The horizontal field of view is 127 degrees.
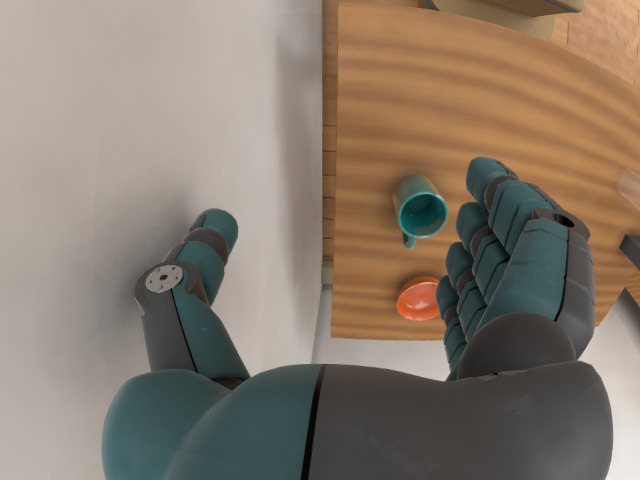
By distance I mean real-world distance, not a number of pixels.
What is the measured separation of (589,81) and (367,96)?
0.387 meters

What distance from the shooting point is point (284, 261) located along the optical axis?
53.0cm

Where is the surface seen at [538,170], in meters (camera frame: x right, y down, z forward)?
(0.361, -0.115, 0.372)

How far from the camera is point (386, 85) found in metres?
0.343

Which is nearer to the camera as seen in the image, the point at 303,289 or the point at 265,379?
the point at 265,379

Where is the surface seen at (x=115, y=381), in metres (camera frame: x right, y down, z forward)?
(-0.102, 0.071, 0.107)

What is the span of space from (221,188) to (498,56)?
0.399 m

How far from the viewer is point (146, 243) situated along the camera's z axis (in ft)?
0.460

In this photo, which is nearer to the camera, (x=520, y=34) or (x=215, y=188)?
(x=215, y=188)

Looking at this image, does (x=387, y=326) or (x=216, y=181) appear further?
(x=387, y=326)

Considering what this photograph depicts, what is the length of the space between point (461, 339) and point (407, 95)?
1.074ft

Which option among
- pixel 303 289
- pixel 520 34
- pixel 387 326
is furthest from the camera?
pixel 303 289

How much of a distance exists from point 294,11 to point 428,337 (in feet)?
2.465

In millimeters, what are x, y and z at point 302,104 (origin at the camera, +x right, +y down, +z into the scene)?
(-40, -313, 616)

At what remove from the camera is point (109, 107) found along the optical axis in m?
0.098

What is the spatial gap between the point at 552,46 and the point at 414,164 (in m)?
0.305

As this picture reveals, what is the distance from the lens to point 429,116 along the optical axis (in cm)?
35.8

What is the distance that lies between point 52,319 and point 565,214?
0.199 m

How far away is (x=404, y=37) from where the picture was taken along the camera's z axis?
302 millimetres

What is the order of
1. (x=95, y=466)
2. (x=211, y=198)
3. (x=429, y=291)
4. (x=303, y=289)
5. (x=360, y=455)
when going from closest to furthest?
(x=360, y=455) → (x=95, y=466) → (x=211, y=198) → (x=429, y=291) → (x=303, y=289)

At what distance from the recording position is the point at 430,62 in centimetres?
31.6

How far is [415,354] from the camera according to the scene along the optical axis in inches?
45.95

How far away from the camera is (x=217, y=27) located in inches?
7.12
